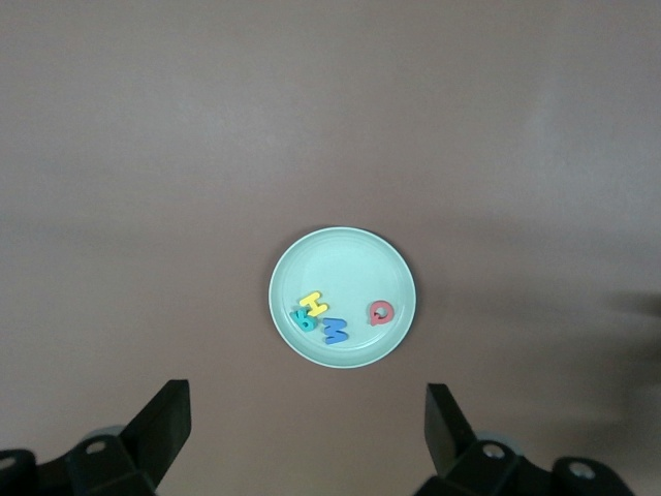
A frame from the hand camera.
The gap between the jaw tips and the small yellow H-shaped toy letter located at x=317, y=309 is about 16 in.
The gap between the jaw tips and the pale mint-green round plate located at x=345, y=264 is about 16 in.
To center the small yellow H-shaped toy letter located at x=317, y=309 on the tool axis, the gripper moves 1 in to the left and 2 in down.
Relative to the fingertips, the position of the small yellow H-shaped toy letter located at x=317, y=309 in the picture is higher.
